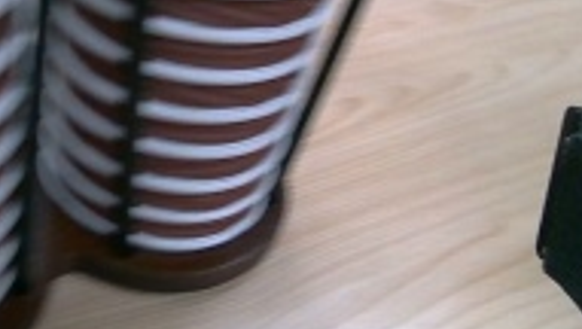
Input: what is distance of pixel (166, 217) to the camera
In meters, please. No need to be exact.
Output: Roughly 0.21 meters.
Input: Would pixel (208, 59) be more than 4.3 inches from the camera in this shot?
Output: Yes.
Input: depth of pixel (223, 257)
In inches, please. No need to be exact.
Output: Roughly 9 inches.
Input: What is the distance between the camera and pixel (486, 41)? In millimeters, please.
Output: Roughly 447 millimeters.
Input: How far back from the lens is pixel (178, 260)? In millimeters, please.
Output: Roughly 225 millimeters.
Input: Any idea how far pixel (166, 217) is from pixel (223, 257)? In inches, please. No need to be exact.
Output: Roughly 1 inch.
